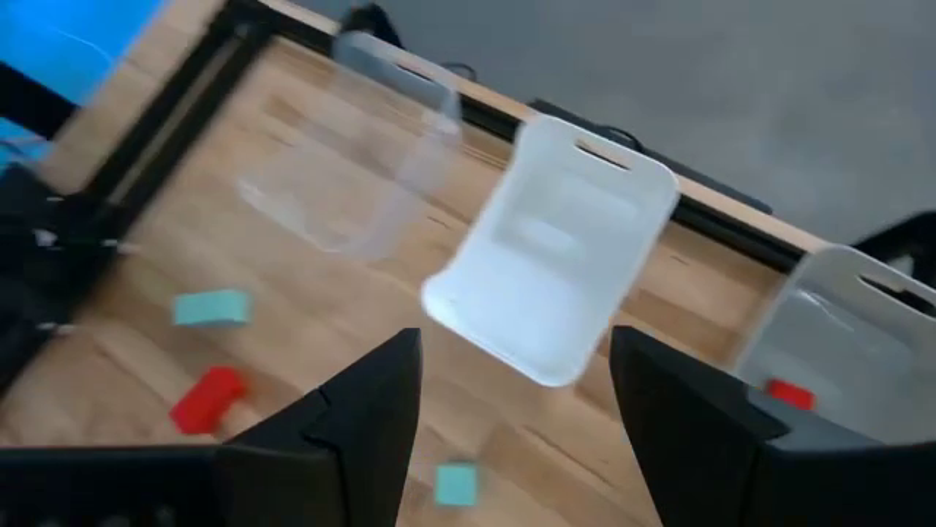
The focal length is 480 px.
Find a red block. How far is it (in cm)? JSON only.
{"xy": [220, 388], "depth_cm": 44.3}
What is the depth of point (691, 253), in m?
0.427
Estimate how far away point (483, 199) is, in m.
0.476
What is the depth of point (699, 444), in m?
0.071
